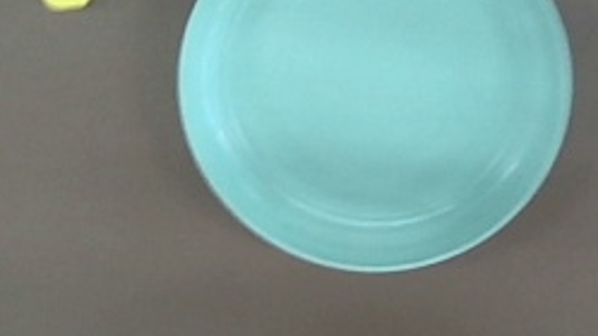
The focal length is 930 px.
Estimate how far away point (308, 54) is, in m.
0.486
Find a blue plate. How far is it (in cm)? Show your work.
Position in the image: (378, 70)
Opposite edges: (178, 82), (570, 82)
Size in the image = 570 - 178 = 392 px
Physical size ~ 19.7 cm
Depth = focal length * physical size / size in the image = 930 * 19.7 / 392 = 46.7 cm
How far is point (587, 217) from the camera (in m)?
0.512
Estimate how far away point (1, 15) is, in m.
0.488
